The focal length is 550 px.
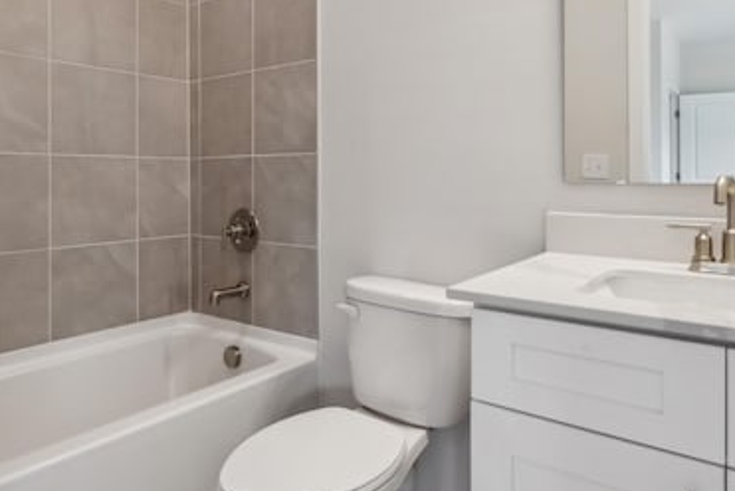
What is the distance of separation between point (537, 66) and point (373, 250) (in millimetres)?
728

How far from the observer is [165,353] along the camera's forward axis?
211 cm

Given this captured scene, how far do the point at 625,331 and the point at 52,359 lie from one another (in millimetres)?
1688

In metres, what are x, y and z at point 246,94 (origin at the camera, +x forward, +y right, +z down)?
(1.97, -0.45, -0.56)

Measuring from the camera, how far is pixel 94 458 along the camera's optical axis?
1.28 meters

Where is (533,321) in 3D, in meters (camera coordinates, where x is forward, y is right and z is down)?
(0.95, 0.27, 0.12)

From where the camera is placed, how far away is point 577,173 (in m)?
1.39

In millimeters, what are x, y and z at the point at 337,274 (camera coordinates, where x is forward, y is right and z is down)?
(1853, -102, 85)

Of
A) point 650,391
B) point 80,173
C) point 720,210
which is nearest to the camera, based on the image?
point 650,391

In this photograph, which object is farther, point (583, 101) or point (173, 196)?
point (173, 196)

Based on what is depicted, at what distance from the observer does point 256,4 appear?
190 cm

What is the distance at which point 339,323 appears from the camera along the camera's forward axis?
1.86m

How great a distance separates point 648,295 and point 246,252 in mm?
1348

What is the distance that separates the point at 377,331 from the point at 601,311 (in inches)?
29.2

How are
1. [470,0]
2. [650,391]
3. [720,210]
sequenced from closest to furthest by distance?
[650,391]
[720,210]
[470,0]

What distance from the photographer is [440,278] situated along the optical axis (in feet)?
5.36

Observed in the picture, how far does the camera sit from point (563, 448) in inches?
37.3

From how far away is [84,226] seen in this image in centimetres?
187

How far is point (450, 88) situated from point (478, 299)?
2.54 ft

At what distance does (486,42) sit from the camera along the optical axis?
1.47 metres

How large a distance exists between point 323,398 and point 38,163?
121 centimetres

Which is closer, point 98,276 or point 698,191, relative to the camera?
point 698,191

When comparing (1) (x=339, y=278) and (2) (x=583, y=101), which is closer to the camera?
(2) (x=583, y=101)
